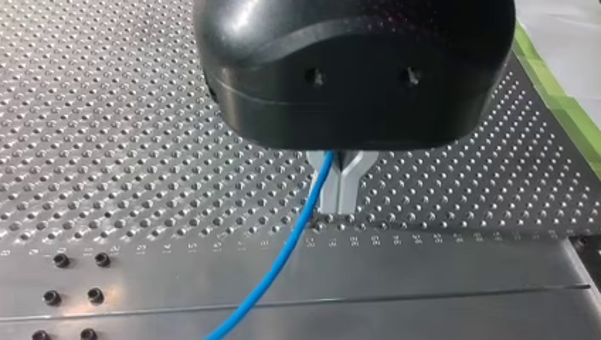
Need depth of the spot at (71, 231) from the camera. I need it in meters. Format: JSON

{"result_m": 0.353}

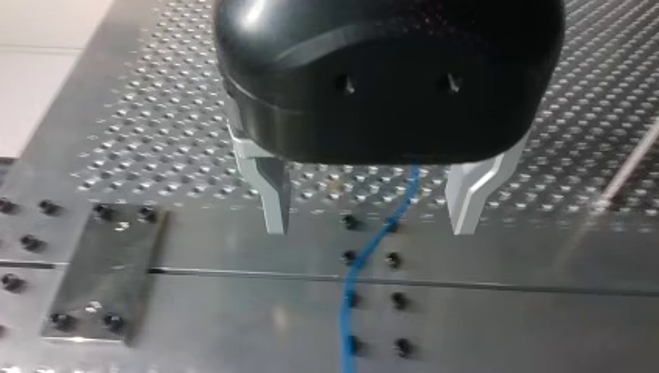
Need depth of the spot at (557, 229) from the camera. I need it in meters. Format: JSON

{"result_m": 0.343}

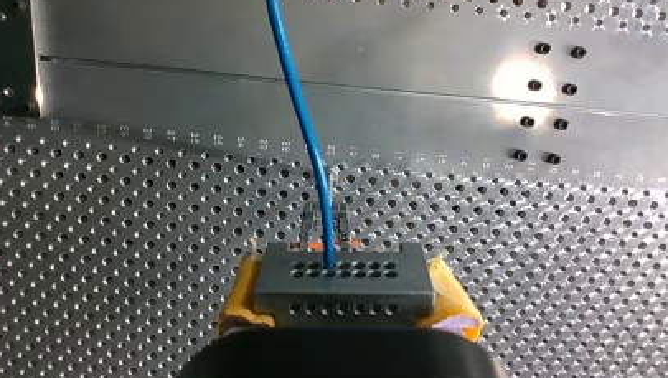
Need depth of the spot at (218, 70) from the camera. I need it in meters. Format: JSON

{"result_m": 0.420}

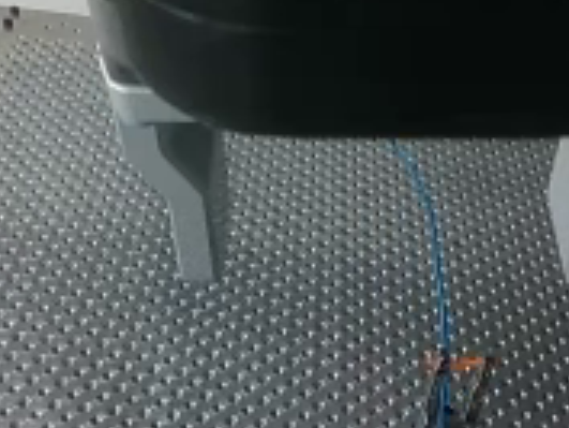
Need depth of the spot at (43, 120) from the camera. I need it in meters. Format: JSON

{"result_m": 0.937}

